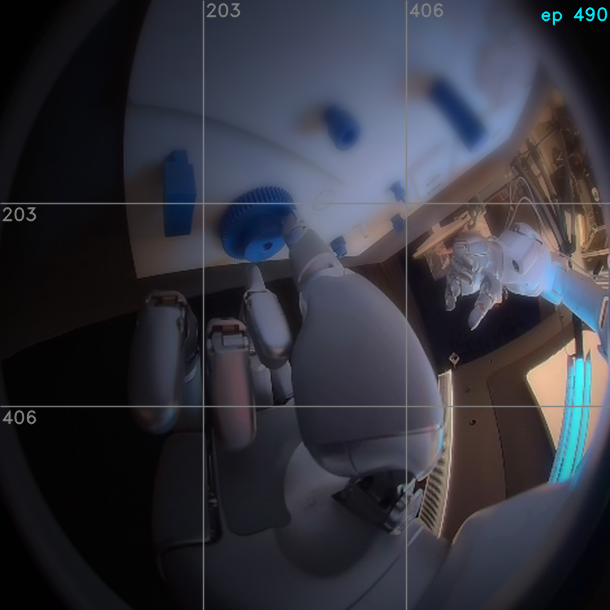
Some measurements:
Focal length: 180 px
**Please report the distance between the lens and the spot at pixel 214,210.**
Judging by eye, the spot at pixel 214,210 is 9.6 cm from the camera.

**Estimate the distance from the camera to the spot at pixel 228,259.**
From the viewpoint of this photo, the spot at pixel 228,259 is 15.4 cm away.

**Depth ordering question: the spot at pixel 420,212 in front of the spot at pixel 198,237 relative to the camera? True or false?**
False

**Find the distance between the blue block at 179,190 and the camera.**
From the lens, the blue block at 179,190 is about 4.8 cm away.

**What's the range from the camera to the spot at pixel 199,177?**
The spot at pixel 199,177 sits 7.0 cm from the camera.

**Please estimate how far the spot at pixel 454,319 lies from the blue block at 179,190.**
A string stretched from the spot at pixel 454,319 to the blue block at 179,190 would measure 325.0 cm.

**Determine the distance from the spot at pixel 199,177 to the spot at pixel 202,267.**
In the real scene, the spot at pixel 199,177 and the spot at pixel 202,267 are separated by 8.5 cm, point to point.

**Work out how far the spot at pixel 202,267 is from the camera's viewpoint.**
The spot at pixel 202,267 is at a depth of 14.1 cm.

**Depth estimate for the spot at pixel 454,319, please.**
Measured from the camera, the spot at pixel 454,319 is 219.6 cm away.

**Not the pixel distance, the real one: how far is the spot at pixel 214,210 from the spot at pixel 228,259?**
A straight line from the spot at pixel 214,210 to the spot at pixel 228,259 would be 6.1 cm long.

